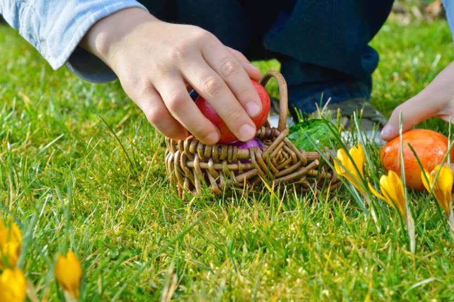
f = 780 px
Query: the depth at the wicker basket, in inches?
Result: 23.8 in, roughly.
